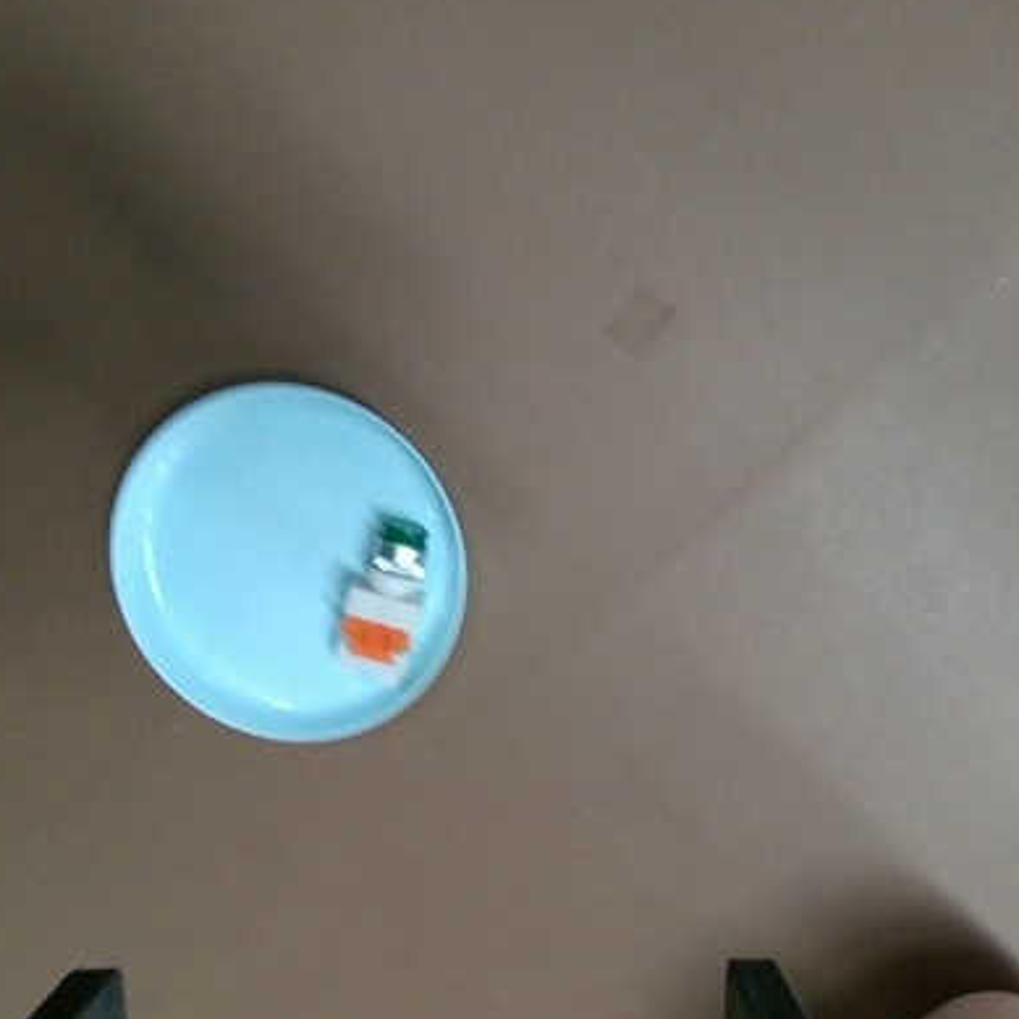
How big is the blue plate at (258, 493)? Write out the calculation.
True span ≈ 18.6 cm
Edges: (288, 383), (288, 740)
Span in the image = 740 - 383 = 357 px
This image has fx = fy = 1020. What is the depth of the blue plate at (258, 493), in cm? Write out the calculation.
Distance = focal length · true span / span in the image = 1020 · 18.6 / 357 = 53.1 cm
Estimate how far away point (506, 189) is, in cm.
47.5
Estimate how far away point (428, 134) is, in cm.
47.2
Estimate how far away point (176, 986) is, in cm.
60.3
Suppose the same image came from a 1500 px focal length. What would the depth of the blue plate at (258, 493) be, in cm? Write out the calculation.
Distance = focal length · true span / span in the image = 1500 · 18.6 / 357 = 78.2 cm
